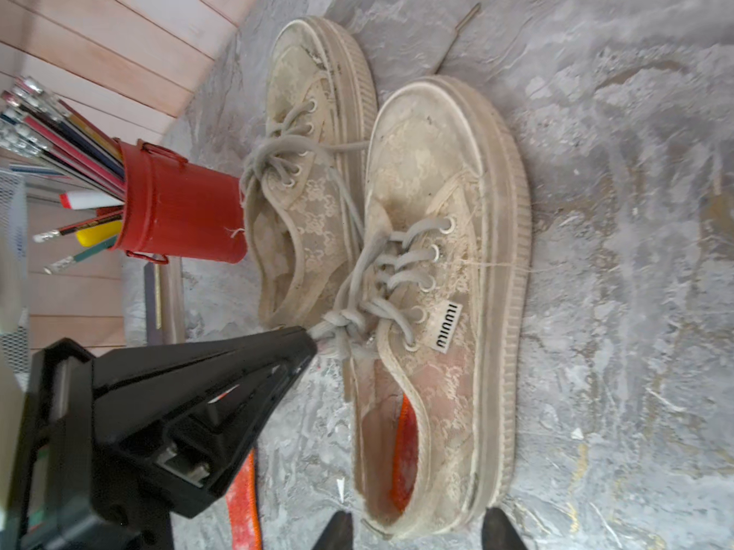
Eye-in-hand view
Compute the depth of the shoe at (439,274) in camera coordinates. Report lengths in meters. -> 0.19 meters
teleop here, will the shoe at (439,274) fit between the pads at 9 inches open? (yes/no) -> yes
